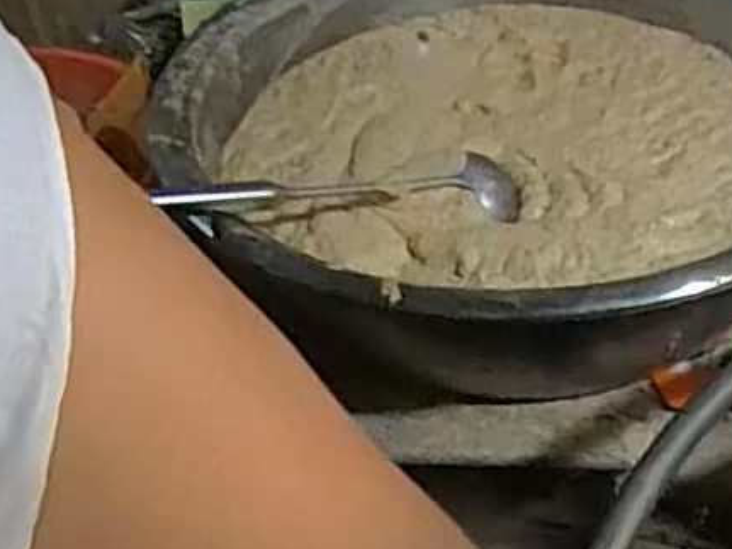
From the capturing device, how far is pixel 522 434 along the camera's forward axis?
77.3 centimetres

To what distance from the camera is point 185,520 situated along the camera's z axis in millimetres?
233

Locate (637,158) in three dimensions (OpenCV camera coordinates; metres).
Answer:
(0.234, -0.099, 0.838)

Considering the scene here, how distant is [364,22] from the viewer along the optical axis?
105.1 cm

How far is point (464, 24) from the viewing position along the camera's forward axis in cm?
104.4

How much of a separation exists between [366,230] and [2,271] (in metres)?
0.604

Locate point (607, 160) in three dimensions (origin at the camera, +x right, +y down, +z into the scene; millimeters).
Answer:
(207, -97, 839)

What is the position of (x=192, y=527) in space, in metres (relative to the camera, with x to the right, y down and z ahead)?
(-0.038, 0.058, 0.234)

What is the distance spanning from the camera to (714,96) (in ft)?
2.963

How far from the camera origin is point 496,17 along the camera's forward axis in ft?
3.443

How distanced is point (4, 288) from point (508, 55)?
33.76 inches

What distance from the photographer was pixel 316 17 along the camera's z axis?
1.042 meters

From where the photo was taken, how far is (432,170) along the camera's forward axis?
81.7 centimetres

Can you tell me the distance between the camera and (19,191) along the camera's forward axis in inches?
7.96
